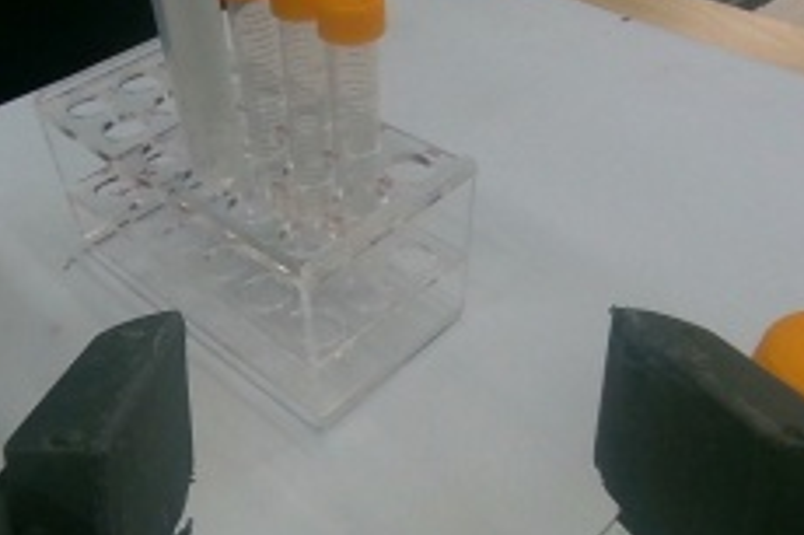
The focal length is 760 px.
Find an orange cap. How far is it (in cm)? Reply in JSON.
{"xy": [351, 15], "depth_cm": 22.2}
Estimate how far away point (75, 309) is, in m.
0.32
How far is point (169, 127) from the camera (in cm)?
28.1
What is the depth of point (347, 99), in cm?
24.6
